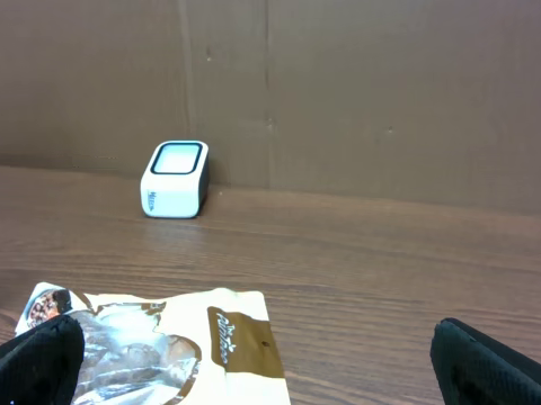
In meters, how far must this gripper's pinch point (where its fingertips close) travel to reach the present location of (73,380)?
0.05

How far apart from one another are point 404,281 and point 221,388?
24.0cm

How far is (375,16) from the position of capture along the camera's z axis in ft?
1.68

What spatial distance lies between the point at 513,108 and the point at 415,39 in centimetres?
16.7

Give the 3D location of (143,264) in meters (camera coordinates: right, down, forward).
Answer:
(-0.156, 0.077, 0.446)

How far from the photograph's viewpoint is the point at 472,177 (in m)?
0.56

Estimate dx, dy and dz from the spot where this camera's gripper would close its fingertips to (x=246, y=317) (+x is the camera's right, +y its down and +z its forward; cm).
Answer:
(-2.0, 7.4, 25.0)

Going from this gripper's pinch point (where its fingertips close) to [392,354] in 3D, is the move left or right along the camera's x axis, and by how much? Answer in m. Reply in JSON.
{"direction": "right", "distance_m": 0.109}

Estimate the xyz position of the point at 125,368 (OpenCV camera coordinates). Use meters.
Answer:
(-0.112, 0.129, 0.279)

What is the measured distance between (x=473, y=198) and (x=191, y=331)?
0.48m

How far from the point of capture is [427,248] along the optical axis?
0.47 meters

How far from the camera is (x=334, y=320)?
35.9 centimetres

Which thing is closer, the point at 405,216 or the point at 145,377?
the point at 145,377

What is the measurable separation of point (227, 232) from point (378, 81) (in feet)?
1.03

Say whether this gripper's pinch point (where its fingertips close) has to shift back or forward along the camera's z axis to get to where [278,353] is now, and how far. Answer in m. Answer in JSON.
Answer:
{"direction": "forward", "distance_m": 0.226}

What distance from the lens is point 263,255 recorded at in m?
0.46

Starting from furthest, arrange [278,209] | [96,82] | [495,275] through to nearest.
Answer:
[96,82], [278,209], [495,275]

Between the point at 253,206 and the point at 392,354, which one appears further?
the point at 253,206

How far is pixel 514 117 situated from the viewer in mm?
519

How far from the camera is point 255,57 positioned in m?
0.57

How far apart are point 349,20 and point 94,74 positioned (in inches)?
18.18

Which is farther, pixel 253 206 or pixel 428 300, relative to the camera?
pixel 253 206

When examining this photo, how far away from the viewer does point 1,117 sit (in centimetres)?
76.4

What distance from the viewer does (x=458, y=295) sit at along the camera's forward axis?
392mm

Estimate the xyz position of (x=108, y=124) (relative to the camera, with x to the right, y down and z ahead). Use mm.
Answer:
(-314, -152, 697)

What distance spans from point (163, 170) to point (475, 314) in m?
0.44

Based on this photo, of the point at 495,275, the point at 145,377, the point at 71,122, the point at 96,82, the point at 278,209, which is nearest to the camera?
the point at 145,377
